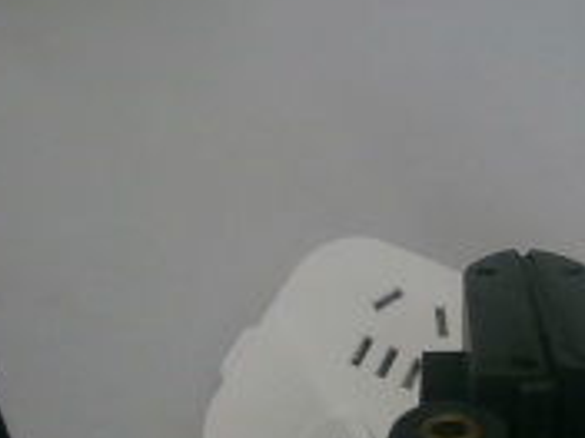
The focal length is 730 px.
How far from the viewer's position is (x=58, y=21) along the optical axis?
0.279m

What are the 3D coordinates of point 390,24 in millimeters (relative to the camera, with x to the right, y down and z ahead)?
(36, -70, 263)

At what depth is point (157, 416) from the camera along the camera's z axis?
19.4cm

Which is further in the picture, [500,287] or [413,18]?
[413,18]

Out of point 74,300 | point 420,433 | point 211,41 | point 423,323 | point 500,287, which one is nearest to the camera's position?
point 420,433

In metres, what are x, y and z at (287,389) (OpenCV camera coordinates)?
(-0.001, 0.038, 0.161)

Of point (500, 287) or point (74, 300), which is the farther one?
point (74, 300)

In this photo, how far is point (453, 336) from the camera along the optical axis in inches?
6.35

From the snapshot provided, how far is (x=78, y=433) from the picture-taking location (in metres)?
0.195

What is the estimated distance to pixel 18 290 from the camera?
0.722 ft

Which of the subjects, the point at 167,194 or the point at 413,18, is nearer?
the point at 167,194

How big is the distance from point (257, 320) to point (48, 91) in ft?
0.369

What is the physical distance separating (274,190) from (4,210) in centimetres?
7.9

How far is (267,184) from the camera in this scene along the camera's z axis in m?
0.230

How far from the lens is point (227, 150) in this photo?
9.43 inches

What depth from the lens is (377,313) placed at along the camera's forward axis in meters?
0.168

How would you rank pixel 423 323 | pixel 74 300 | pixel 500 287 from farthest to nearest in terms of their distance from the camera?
pixel 74 300, pixel 423 323, pixel 500 287

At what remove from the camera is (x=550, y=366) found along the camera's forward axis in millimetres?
69

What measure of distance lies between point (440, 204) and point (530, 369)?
152mm

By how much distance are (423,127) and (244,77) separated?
64mm

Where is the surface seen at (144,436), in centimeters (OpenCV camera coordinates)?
(-3.6, 5.6, 19.2)

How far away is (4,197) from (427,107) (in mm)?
132
